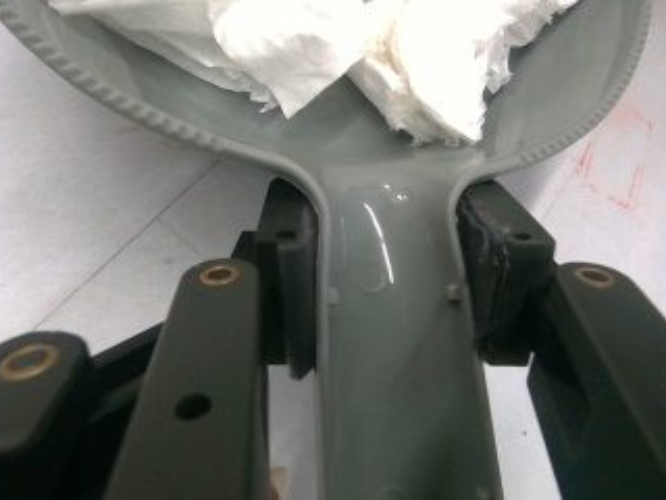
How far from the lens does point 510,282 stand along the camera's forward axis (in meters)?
0.075

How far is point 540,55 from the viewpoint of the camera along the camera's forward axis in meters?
0.116

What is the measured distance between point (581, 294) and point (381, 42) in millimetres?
68

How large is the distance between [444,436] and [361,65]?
7.8 centimetres

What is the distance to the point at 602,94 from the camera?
3.84 inches

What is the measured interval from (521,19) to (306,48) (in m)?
0.057

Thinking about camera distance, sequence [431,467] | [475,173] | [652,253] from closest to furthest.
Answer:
[431,467], [475,173], [652,253]

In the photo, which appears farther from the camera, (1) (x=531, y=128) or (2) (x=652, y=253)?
(2) (x=652, y=253)

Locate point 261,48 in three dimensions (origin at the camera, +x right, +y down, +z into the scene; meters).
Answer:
(-0.015, -0.042, 0.095)

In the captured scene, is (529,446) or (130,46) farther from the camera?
(529,446)

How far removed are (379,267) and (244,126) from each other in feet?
0.161

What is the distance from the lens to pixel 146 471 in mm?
44

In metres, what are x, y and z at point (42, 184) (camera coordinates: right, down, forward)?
(-0.079, -0.018, 0.126)

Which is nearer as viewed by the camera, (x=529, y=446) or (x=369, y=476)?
(x=369, y=476)

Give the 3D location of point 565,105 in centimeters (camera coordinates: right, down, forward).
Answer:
(5.4, -3.4, 10.2)

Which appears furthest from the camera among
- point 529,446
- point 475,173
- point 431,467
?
point 529,446

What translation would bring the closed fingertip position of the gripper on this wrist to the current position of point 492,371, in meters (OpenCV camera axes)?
(0.039, 0.042, 0.028)

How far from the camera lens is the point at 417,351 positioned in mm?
79

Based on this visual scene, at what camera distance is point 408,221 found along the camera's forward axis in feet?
0.293

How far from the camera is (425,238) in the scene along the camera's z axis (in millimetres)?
88

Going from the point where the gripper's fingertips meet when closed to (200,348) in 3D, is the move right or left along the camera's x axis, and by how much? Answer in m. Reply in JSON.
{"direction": "left", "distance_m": 0.027}

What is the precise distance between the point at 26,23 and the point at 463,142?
0.284 ft

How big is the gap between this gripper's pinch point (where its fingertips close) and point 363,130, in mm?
26

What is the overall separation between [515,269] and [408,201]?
2.6cm

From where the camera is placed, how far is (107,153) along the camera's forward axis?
0.132 metres

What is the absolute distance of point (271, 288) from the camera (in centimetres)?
8.0

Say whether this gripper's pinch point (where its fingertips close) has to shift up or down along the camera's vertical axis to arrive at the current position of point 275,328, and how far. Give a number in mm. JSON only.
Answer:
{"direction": "down", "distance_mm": 19}
